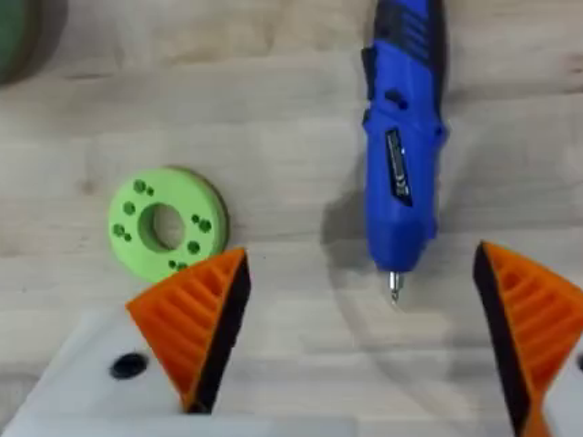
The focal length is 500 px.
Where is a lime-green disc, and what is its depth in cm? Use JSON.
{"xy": [171, 187], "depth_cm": 36.8}
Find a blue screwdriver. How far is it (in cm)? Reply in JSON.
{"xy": [406, 53], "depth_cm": 31.8}
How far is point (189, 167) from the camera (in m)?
0.384
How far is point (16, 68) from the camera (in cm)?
38.1
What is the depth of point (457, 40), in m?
0.348
